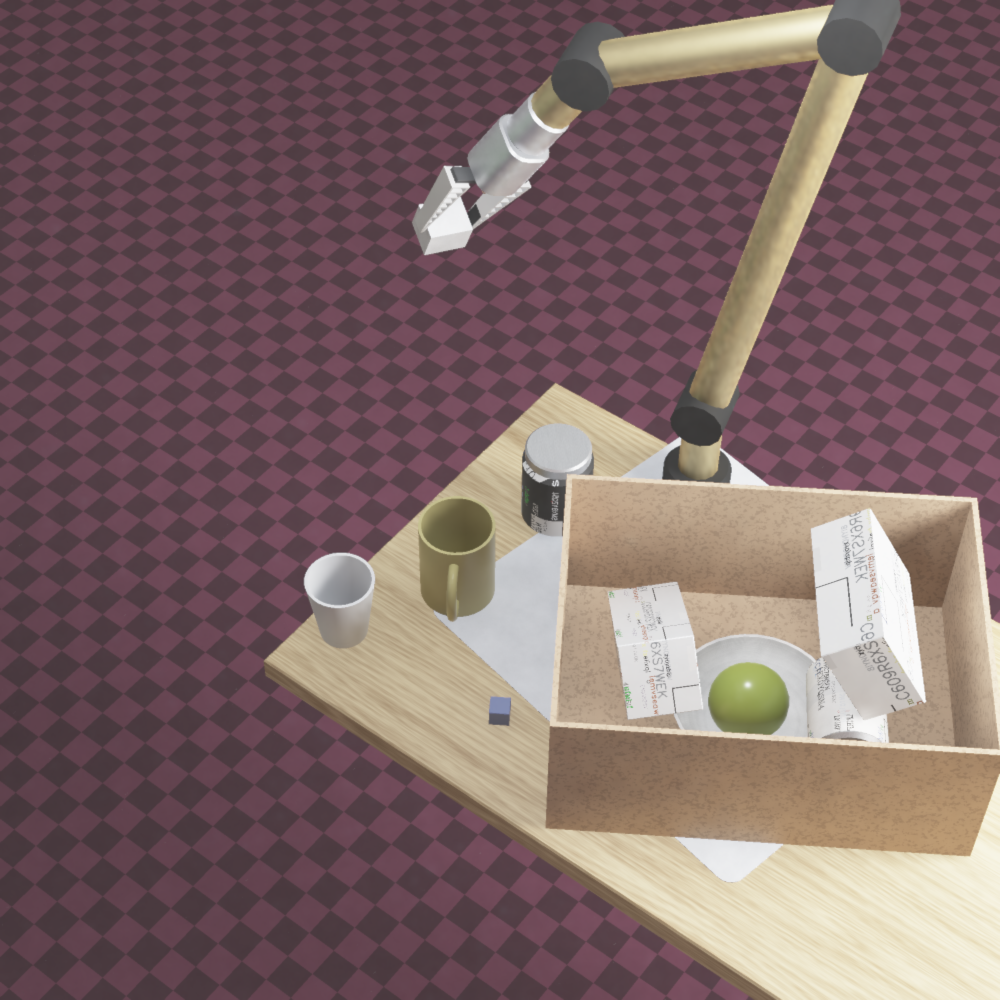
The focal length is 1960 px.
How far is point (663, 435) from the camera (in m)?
3.24
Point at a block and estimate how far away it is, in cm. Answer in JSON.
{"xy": [445, 230], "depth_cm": 198.8}
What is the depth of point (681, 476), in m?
2.11
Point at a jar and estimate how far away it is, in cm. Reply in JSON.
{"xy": [550, 474], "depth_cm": 202.3}
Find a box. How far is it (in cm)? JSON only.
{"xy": [866, 615], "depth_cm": 174.8}
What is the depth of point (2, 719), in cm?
285.8
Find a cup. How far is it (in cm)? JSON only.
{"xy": [341, 598], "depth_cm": 201.7}
